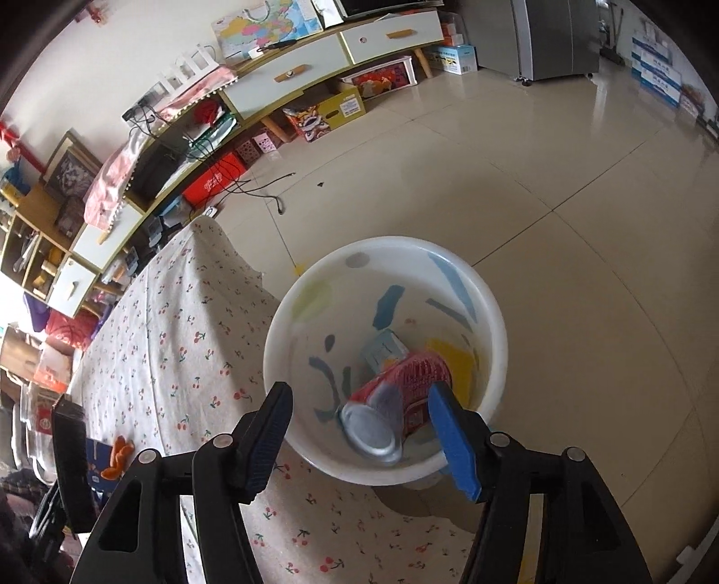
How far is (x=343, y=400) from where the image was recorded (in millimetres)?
316

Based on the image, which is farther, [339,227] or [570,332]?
[339,227]

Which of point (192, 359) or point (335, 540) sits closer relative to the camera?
point (335, 540)

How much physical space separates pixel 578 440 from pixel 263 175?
1219mm

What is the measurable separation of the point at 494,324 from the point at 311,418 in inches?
6.61

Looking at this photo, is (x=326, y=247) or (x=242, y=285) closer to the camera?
(x=242, y=285)

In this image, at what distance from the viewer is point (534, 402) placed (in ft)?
1.283

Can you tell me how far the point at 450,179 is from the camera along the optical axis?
0.631 metres

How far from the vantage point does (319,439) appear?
20.5cm

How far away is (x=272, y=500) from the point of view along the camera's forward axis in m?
0.161

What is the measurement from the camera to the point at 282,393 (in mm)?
101

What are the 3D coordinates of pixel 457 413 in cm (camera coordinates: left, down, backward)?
(-3.3, 3.4, -8.8)

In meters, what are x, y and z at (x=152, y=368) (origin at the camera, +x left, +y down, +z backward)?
(0.241, 0.060, -0.248)

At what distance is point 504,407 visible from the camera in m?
0.406

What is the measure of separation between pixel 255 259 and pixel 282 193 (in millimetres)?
262

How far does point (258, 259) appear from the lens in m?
0.724

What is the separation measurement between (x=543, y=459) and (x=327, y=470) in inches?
5.85

